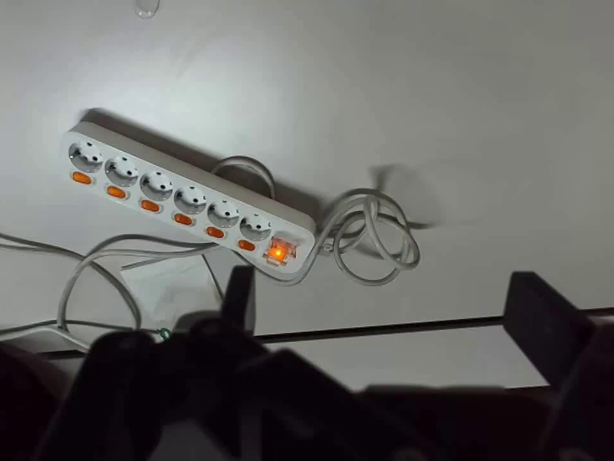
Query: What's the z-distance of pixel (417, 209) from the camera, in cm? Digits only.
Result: 61.6
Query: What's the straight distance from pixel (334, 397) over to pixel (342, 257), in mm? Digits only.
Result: 575
